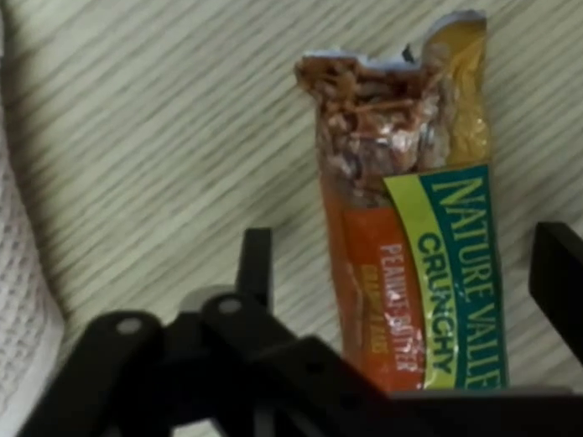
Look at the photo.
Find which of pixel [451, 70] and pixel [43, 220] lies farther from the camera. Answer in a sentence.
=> Out of pixel [451, 70] and pixel [43, 220], the one further from the camera is pixel [43, 220].
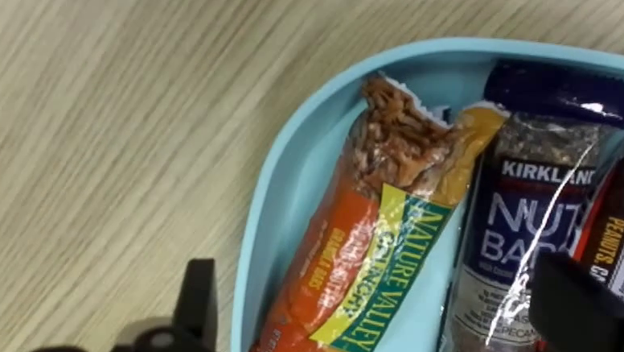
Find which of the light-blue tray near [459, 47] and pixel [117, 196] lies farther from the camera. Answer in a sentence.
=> Out of the light-blue tray near [459, 47] and pixel [117, 196], the one further from the camera is pixel [117, 196].
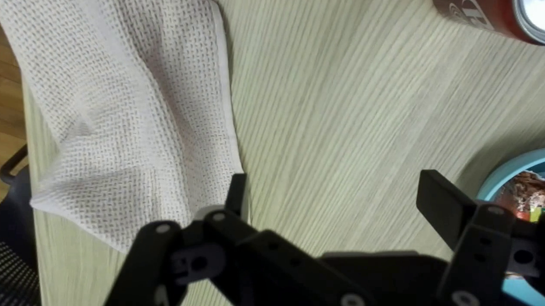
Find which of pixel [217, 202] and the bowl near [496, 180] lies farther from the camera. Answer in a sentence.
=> Out of pixel [217, 202] and the bowl near [496, 180], the one further from the camera is pixel [217, 202].
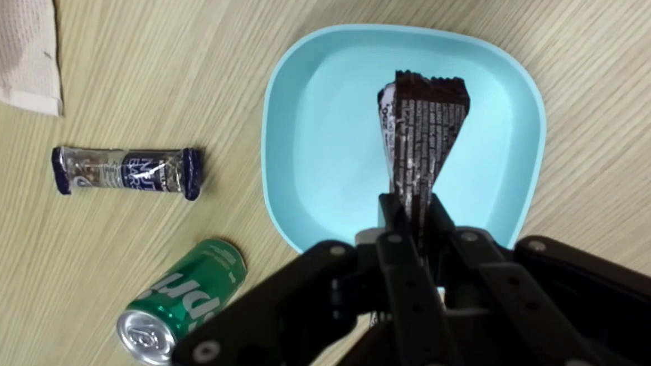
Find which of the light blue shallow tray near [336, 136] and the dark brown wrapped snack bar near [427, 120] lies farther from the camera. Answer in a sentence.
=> Out of the light blue shallow tray near [336, 136] and the dark brown wrapped snack bar near [427, 120], the one further from the camera is the light blue shallow tray.
